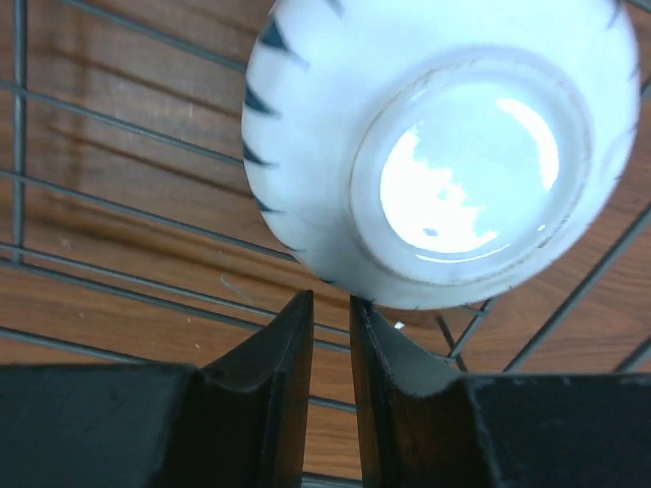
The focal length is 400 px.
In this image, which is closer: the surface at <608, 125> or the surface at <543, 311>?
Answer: The surface at <608, 125>.
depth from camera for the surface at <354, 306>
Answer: 0.13 metres.
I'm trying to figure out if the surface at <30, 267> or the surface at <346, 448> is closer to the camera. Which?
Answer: The surface at <30, 267>.
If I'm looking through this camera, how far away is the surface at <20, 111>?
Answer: 0.15 metres.
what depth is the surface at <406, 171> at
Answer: 0.08 metres.
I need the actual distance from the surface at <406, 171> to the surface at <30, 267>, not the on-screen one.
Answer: 0.18 metres.
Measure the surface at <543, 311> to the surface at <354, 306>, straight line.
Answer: 0.14 metres.
